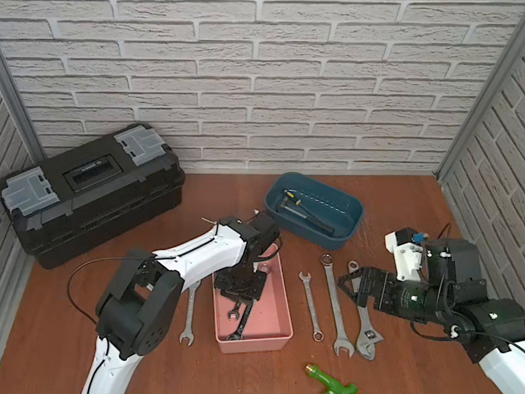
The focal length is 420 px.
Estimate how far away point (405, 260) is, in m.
0.70
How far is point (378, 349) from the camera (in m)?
0.90
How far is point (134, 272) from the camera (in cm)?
57.1
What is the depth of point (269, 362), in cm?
88.1
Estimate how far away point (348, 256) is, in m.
1.05
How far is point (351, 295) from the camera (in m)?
0.69
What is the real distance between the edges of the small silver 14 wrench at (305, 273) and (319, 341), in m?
0.16
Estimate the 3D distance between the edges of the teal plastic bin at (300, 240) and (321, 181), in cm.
19.2
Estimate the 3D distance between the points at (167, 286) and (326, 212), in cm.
70.0
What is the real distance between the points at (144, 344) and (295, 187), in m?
0.72
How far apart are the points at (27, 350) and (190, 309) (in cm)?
35.8
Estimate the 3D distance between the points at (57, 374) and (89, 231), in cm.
31.3
